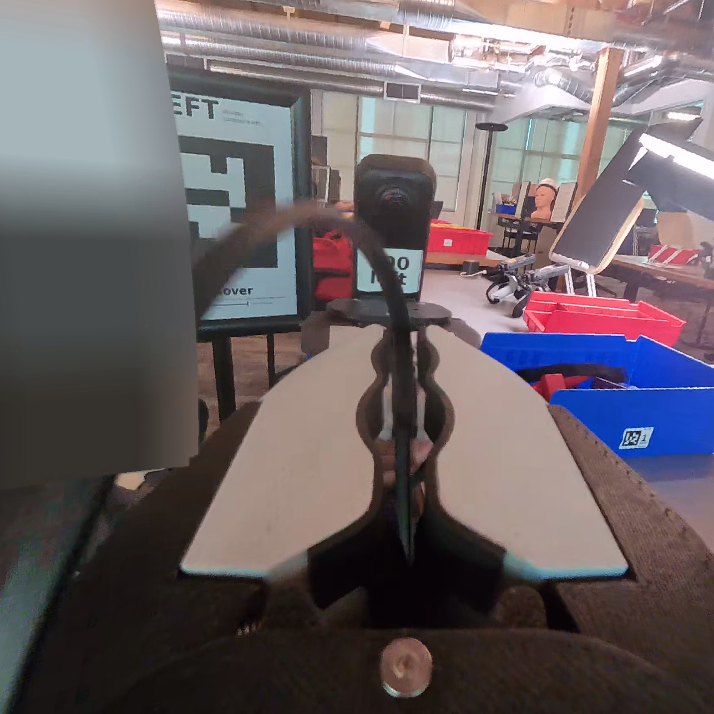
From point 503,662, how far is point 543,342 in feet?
2.260

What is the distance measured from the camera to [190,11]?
520.1 centimetres

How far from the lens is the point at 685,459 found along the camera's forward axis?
1.743ft

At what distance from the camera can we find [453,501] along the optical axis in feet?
0.237

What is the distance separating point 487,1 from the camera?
406.3cm

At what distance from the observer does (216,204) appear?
0.575 metres

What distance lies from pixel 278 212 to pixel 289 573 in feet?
0.247

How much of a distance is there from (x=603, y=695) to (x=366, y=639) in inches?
1.03

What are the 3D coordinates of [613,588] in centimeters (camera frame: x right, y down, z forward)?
(3.6, 3.2, 5.8)

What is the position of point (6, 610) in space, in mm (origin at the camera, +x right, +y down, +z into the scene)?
(-65, 48, 93)

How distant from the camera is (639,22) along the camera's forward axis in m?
4.374

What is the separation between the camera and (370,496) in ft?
0.244

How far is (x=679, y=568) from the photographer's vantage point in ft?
0.194

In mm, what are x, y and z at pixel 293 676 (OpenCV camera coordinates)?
(-6, 35, 50)

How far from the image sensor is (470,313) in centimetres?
127.7
